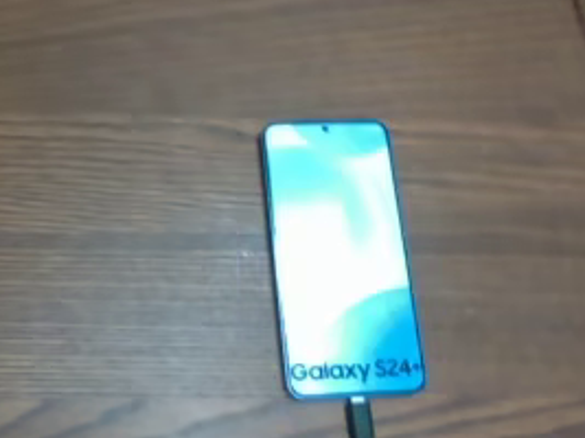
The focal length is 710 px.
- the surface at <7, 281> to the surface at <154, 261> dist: 8.1 cm
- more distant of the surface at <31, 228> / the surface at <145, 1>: The surface at <145, 1>
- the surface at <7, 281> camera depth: 36.4 cm
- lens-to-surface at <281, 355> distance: 39.0 cm
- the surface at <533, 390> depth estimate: 42.3 cm
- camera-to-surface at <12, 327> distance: 35.7 cm
